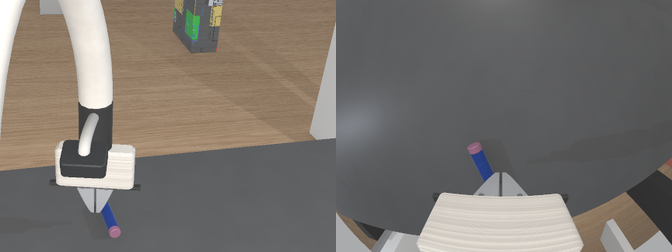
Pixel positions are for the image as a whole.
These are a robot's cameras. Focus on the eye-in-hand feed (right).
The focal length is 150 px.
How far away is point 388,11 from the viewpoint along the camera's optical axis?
5.03 inches

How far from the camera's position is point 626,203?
1.11m

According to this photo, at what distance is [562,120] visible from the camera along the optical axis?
0.18m

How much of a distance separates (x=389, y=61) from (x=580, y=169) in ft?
1.06

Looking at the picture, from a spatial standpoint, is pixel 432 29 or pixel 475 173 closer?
pixel 432 29

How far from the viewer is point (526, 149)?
0.616 feet

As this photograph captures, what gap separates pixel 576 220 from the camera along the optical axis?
1.11 m

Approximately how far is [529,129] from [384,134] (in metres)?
0.22

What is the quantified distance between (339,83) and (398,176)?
0.23 m

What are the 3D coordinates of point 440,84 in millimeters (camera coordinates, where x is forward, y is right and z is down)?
(164, -78, -50)

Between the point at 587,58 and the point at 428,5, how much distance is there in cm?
22.2

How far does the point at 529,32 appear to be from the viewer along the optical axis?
0.15 m

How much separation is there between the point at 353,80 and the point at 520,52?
11.15 inches

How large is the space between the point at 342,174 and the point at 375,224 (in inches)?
7.40

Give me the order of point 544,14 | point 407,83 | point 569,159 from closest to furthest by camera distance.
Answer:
point 544,14 < point 407,83 < point 569,159

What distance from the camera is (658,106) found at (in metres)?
0.17

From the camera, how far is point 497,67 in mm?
160

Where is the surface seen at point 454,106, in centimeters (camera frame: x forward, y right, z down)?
(17.2, -6.1, -2.4)

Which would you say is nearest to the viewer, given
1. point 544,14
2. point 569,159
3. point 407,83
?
point 544,14

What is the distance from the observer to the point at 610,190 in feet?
0.71

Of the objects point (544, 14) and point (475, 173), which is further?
point (475, 173)

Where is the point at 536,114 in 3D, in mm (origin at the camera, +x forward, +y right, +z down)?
(176, 40, -13)
